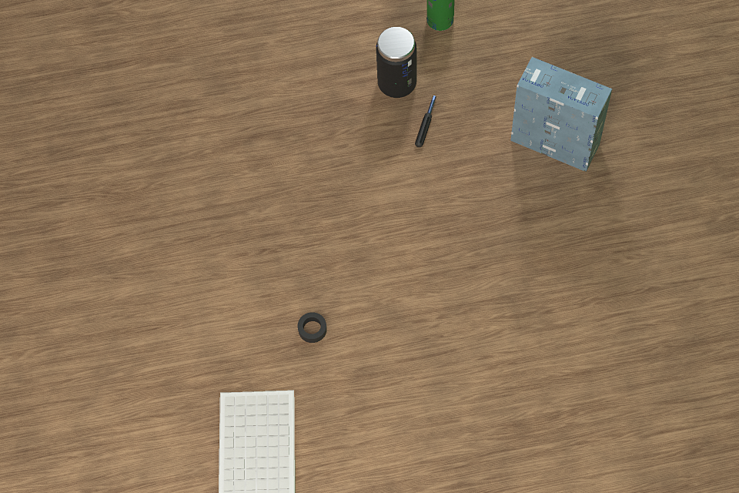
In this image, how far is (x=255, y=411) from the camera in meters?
2.67

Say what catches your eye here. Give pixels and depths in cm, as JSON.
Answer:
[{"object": "box", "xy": [560, 113], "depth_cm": 272.6}]

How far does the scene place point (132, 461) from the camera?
2.66m

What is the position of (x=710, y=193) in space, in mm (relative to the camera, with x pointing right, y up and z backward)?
(629, 97, -2840)

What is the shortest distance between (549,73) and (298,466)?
2.676ft

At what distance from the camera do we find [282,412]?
2.67 m

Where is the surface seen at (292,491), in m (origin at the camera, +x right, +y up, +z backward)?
(-0.131, -0.415, -2.614)

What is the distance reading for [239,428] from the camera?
2.66 m

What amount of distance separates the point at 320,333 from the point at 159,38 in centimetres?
70.9

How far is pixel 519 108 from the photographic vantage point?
2777mm

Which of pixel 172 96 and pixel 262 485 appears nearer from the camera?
pixel 262 485

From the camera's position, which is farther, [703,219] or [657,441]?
[703,219]

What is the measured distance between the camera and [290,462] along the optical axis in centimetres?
263.5

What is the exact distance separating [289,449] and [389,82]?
72.2cm

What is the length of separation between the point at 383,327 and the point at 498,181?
1.182 feet

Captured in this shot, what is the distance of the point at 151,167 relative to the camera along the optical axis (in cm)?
289.5

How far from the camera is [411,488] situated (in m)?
2.62

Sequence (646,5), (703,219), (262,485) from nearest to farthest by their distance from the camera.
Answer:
(262,485) < (703,219) < (646,5)
